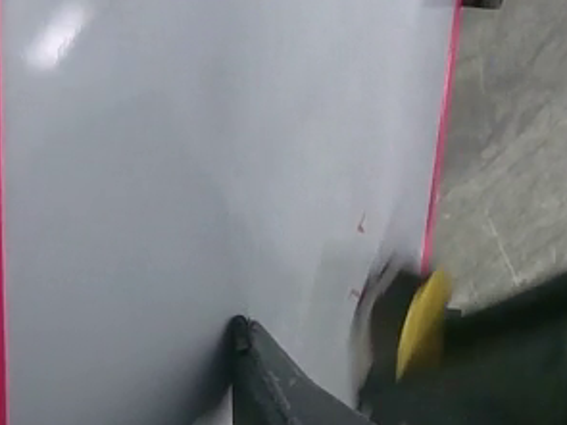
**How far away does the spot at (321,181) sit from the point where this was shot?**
around 0.190 meters

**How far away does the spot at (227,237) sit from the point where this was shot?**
around 0.143 meters

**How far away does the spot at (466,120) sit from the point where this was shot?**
around 0.363 meters

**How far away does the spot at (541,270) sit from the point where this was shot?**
around 0.409 meters

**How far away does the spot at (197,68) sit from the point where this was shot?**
around 0.124 meters

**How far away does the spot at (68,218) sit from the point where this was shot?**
around 0.095 meters

